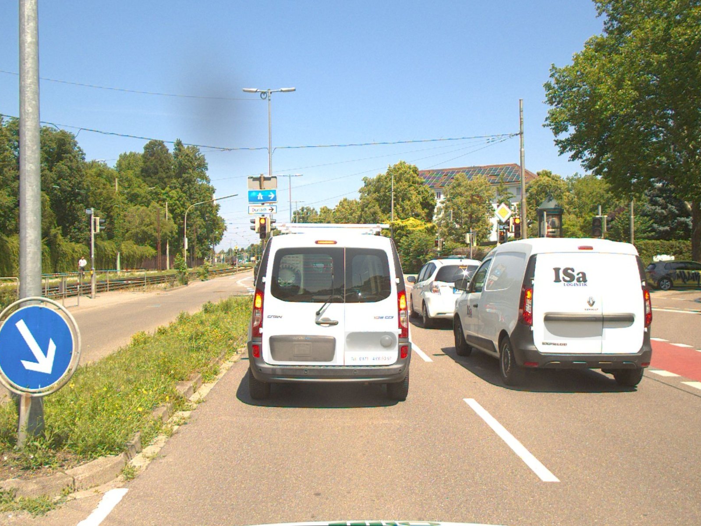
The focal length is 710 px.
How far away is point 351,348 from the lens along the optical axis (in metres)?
7.26

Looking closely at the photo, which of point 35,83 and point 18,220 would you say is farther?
point 18,220

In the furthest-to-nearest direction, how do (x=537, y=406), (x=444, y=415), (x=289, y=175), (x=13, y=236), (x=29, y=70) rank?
(x=289, y=175)
(x=13, y=236)
(x=537, y=406)
(x=444, y=415)
(x=29, y=70)

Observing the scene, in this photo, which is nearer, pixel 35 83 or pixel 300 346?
pixel 35 83

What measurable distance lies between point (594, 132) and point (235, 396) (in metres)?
40.9

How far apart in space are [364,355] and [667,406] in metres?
3.26

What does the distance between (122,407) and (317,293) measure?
3.20 m

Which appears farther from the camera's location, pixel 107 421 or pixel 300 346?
pixel 300 346

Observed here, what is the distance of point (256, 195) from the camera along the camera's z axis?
29018 mm

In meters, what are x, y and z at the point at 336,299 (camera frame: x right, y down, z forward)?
(-0.14, 0.35, 7.22)

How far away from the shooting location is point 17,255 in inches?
2042

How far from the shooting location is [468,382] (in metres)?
8.97

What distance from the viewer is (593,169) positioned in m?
49.5

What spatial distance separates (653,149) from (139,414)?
48.6 meters

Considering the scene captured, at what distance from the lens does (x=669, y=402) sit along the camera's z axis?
784 cm

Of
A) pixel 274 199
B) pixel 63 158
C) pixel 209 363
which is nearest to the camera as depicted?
pixel 209 363

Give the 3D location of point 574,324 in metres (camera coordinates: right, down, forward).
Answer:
(2.62, 0.68, 8.31)

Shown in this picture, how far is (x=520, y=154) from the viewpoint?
4377cm

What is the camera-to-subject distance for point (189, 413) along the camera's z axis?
22.9 feet

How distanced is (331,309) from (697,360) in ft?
22.3

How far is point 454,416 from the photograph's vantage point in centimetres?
702

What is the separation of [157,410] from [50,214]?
55.9 meters

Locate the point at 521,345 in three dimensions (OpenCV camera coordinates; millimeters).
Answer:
(2047, 940, 8480)
